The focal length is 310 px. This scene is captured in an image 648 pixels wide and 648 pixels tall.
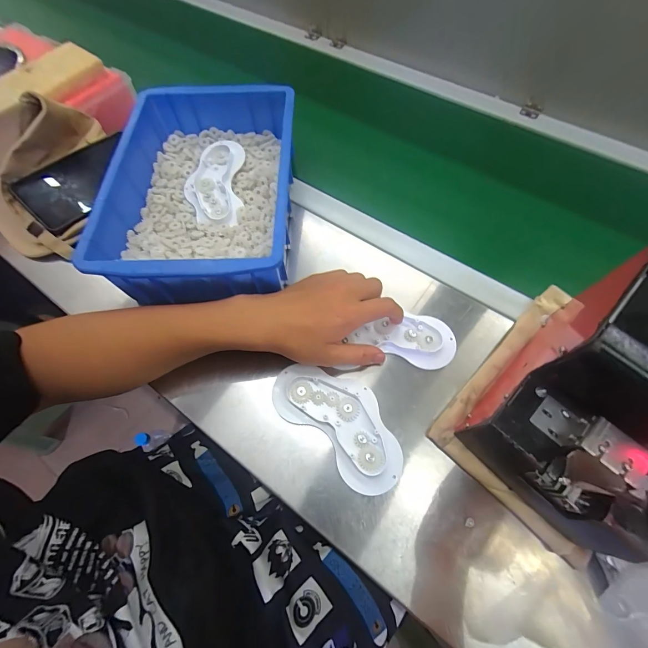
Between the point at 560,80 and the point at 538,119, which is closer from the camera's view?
the point at 538,119

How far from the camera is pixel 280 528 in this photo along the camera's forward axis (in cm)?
39.0

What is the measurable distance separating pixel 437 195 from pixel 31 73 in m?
0.67

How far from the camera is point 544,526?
266mm

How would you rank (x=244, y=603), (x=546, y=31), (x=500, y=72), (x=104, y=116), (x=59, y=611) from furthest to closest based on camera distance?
(x=500, y=72) → (x=546, y=31) → (x=104, y=116) → (x=244, y=603) → (x=59, y=611)

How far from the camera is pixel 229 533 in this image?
358 millimetres

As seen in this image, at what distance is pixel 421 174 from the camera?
21.42 inches

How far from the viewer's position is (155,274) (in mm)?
306

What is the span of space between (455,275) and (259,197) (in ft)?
0.90

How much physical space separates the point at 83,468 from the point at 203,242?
323 mm

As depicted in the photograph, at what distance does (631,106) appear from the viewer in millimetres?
706

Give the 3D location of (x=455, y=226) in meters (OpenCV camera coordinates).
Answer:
(0.248, -0.184, 0.589)

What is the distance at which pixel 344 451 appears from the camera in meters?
0.30

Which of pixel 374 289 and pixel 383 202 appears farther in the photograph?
pixel 383 202

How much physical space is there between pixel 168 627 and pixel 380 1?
1.00 m

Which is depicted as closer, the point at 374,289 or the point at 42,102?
the point at 374,289

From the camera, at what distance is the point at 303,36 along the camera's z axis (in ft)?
2.18

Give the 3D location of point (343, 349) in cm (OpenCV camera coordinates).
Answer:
(1.9, 2.5, 31.0)

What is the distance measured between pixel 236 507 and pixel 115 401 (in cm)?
96.7

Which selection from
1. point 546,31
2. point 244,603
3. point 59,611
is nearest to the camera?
point 59,611

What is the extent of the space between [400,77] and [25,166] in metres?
0.62

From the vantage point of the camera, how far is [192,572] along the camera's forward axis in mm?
312

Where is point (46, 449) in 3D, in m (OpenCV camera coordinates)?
(-0.923, 0.419, 1.042)
